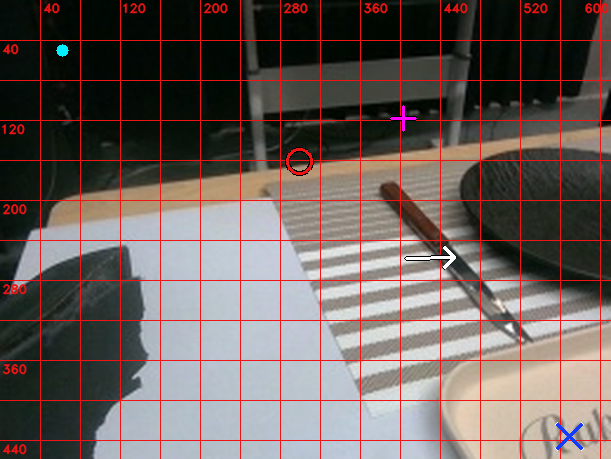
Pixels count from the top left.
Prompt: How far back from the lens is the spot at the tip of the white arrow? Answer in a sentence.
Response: Judging by eye, the spot at the tip of the white arrow is 0.351 meters from the camera.

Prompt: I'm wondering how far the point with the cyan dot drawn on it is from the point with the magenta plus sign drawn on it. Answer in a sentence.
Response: The straight-line distance between the point with the magenta plus sign drawn on it and the point with the cyan dot drawn on it is 1.402 meters.

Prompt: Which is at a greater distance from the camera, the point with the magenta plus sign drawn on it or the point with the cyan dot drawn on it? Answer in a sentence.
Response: Of the point with the magenta plus sign drawn on it and the point with the cyan dot drawn on it, the camera is farther from the point with the magenta plus sign drawn on it.

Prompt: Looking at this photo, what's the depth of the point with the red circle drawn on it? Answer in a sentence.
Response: The point with the red circle drawn on it sits 2.006 meters from the camera.

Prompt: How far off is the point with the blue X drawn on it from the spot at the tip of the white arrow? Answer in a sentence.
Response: The direct distance between the spot at the tip of the white arrow and the point with the blue X drawn on it works out to 0.147 meters.

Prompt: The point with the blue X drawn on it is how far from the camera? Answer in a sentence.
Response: From the lens, the point with the blue X drawn on it is about 0.227 meters away.

